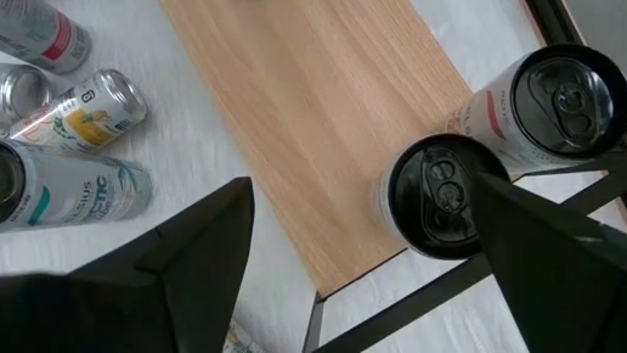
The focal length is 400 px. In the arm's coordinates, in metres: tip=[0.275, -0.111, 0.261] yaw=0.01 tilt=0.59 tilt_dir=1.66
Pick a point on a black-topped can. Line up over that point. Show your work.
Black-topped can: at (549, 113)
Where the gripper would land: (349, 219)
Offset right in the picture ≈ 0.088 m
Offset up in the picture ≈ 0.044 m
Picture right, in the arm's axes = (cos(yaw), sin(yaw)) = (cos(0.01), sin(0.01)) = (1.000, 0.010)
Picture up, in the arm's axes = (-sin(yaw), cos(yaw)) = (-0.010, 1.000)
Move = offset right × picture right + offset up × picture up = 0.088 × (1.000, 0.010) + 0.044 × (-0.010, 1.000) = (0.088, 0.045) m
Goal = tip + move = (0.275, -0.111) + (0.088, 0.045) = (0.363, -0.066) m
Length of the move = √(0.088² + 0.045²) = 0.099 m
Lined up before moving (within 0.02 m)? 0.099 ≥ 0.02, so no
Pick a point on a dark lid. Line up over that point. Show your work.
Dark lid: at (439, 164)
Where the gripper would land: (349, 219)
Offset right in the picture ≈ 0.037 m
Offset up in the picture ≈ 0.021 m
Picture right, in the arm's axes = (cos(yaw), sin(yaw)) = (cos(0.01), sin(0.01)) = (1.000, 0.010)
Picture up, in the arm's axes = (-sin(yaw), cos(yaw)) = (-0.010, 1.000)
Move = offset right × picture right + offset up × picture up = 0.037 × (1.000, 0.010) + 0.021 × (-0.010, 1.000) = (0.037, 0.021) m
Goal = tip + move = (0.275, -0.111) + (0.037, 0.021) = (0.312, -0.090) m
Length of the move = √(0.037² + 0.021²) = 0.043 m
Lined up before moving (within 0.02 m)? 0.043 ≥ 0.02, so no
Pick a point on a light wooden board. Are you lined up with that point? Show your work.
Light wooden board: at (333, 80)
Where the gripper would land: (349, 219)
Offset right in the picture ≈ -0.013 m
Offset up in the picture ≈ 0.117 m
Picture right, in the arm's axes = (cos(yaw), sin(yaw)) = (cos(0.01), sin(0.01)) = (1.000, 0.010)
Picture up, in the arm's axes = (-sin(yaw), cos(yaw)) = (-0.010, 1.000)
Move = offset right × picture right + offset up × picture up = -0.013 × (1.000, 0.010) + 0.117 × (-0.010, 1.000) = (-0.014, 0.117) m
Goal = tip + move = (0.275, -0.111) + (-0.014, 0.117) = (0.261, 0.006) m
Length of the move = √((-0.014)² + 0.117²) = 0.118 m
Lined up (within 0.02 m)? 0.118 ≥ 0.02, so no
